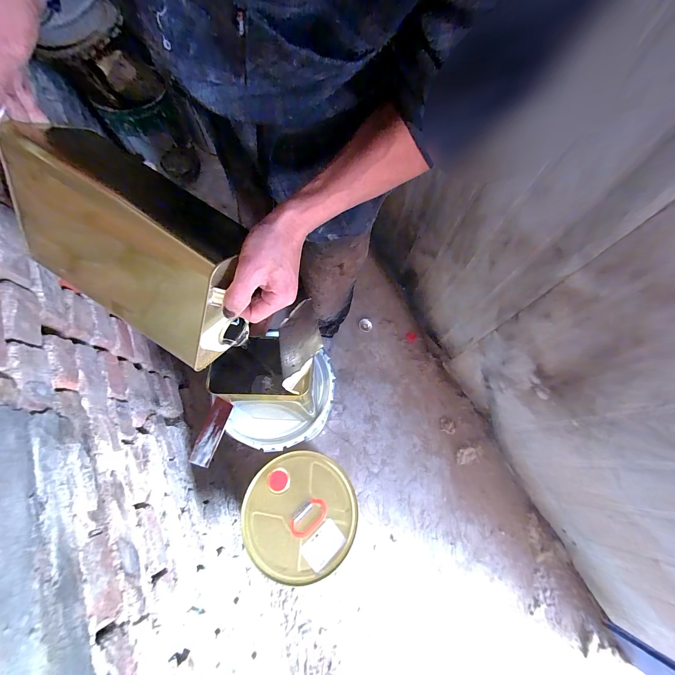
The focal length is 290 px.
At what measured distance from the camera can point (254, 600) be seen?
812mm

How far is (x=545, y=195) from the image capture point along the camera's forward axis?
526 mm

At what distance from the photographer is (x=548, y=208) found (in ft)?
1.730

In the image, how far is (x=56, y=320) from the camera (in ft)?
1.871

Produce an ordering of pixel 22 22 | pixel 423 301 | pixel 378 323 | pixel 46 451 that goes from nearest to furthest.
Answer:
pixel 22 22 → pixel 46 451 → pixel 423 301 → pixel 378 323

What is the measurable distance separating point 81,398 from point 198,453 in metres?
0.243

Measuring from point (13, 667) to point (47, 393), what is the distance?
1.093ft

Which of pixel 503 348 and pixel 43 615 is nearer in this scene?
pixel 43 615

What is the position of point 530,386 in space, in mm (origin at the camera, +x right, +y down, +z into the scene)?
(483, 123, 729)

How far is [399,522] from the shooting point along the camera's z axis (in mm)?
934

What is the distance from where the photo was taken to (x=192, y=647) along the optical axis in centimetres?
52.5

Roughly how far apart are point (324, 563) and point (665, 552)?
67.0cm

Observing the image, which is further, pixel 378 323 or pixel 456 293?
pixel 378 323

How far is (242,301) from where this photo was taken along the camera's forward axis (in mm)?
292

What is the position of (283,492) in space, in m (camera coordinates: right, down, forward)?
(-0.127, 0.366, 0.684)

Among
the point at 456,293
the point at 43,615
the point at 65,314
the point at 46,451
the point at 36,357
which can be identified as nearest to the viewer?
the point at 43,615

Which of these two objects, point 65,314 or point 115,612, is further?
point 65,314

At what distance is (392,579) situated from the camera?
2.912 ft

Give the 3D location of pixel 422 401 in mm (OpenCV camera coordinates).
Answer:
(310, 234, 1065)

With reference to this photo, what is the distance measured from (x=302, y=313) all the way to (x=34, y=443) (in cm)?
41.4

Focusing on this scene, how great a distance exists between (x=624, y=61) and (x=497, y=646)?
1.331 metres

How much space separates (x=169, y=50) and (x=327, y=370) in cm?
61.5

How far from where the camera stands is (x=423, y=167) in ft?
0.998
